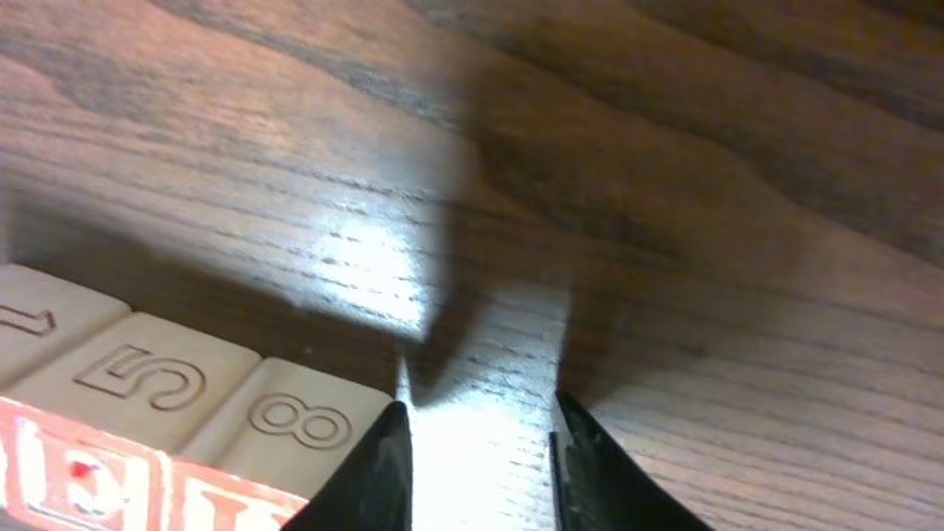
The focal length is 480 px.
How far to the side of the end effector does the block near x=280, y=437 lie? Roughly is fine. Left 3 cm.
